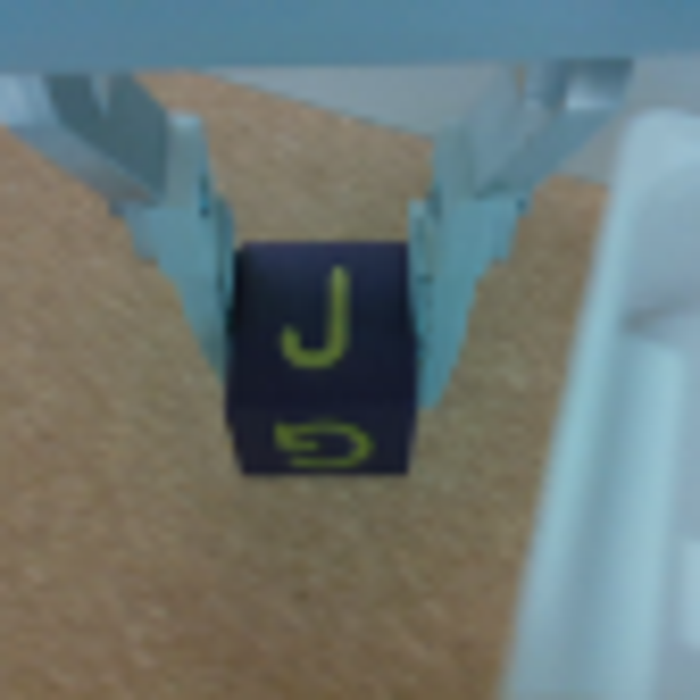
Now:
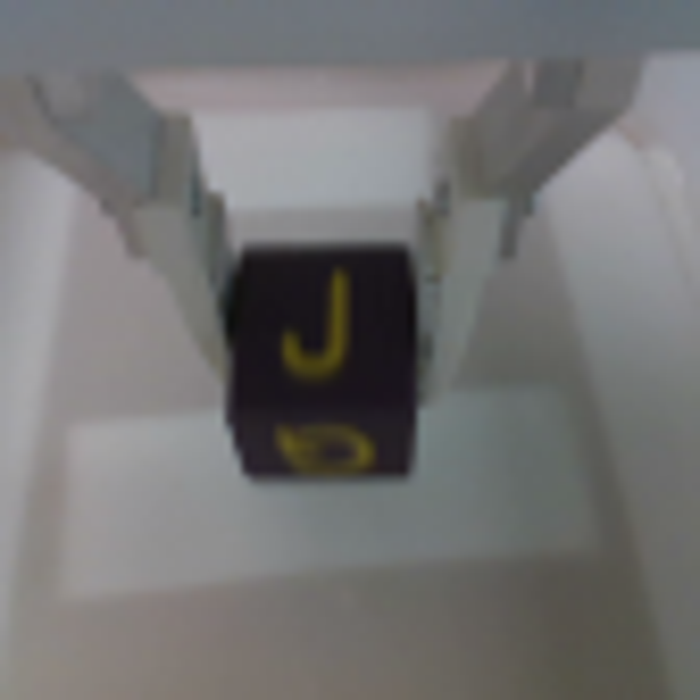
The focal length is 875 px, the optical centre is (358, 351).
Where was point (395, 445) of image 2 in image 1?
moved
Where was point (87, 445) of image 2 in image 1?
out of view
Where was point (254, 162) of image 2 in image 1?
out of view
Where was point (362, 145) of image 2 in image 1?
out of view
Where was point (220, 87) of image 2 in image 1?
out of view
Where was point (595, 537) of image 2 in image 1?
out of view
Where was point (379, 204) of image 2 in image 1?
out of view
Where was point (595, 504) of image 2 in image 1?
out of view
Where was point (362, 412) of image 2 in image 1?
moved
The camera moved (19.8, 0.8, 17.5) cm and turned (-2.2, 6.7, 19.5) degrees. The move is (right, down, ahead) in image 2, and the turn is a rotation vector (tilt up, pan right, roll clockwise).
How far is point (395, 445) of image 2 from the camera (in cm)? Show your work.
In image 1: it moved, so can't triangulate
Estimated depth ≈ 18.4 cm
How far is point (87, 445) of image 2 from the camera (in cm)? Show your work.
In image 1: out of view, so can't triangulate
Estimated depth ≈ 22.7 cm
